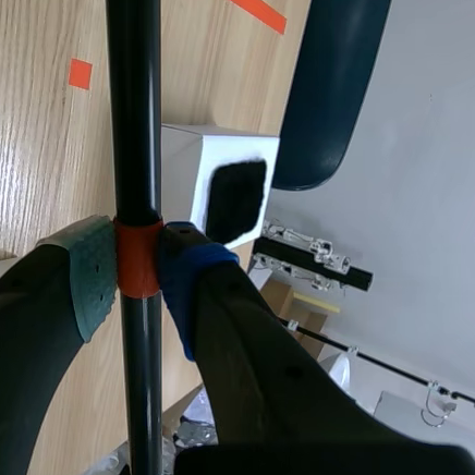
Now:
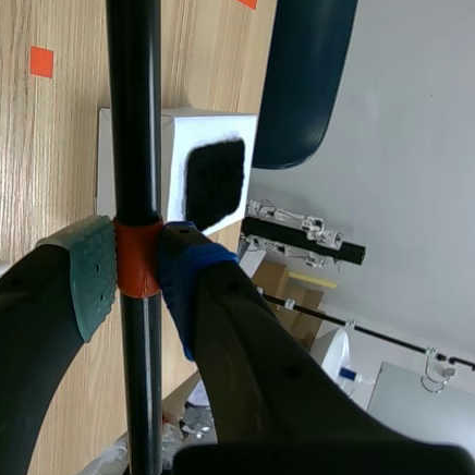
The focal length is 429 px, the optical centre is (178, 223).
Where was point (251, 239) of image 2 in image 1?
[258, 257]
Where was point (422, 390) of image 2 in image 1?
[421, 423]
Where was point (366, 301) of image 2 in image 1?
[370, 328]
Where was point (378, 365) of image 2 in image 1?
[378, 394]
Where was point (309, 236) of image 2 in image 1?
[317, 259]
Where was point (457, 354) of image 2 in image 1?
[459, 389]
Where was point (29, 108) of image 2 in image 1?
[65, 117]
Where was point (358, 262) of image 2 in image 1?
[364, 287]
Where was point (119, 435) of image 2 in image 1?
[120, 442]
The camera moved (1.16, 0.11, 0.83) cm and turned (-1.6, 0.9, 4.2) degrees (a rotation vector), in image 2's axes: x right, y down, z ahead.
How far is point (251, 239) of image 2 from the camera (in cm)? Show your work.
Same point in image 1: (258, 257)
Lens distortion: small
With the camera's turn undone = (258, 257) rotated by (1.6, -0.9, -4.2) degrees = (253, 239)
Disparity in x = 253 - 251 = 2 px, too small to triangulate
Depth by eye ~ 201.6 cm
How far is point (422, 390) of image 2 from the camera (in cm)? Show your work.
Same point in image 1: (421, 423)
Lens distortion: too large to triangulate
Depth by eye ~ 206.3 cm
